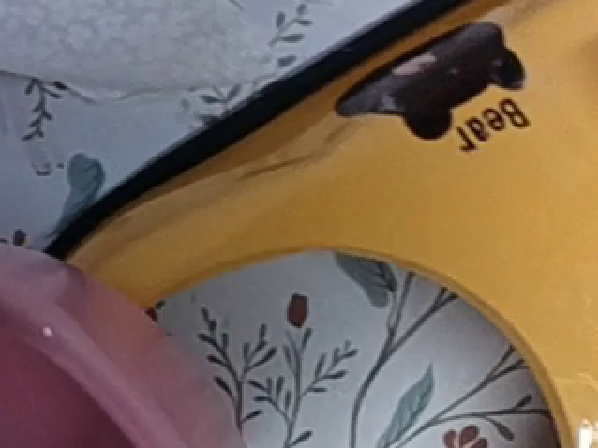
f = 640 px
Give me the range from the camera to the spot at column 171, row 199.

166 millimetres.

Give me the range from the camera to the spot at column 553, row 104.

151 millimetres.

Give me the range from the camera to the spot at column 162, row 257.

148 millimetres.

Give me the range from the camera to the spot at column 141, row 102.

198 millimetres.

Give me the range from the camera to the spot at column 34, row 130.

196 millimetres.

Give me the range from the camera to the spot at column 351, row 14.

205 millimetres.

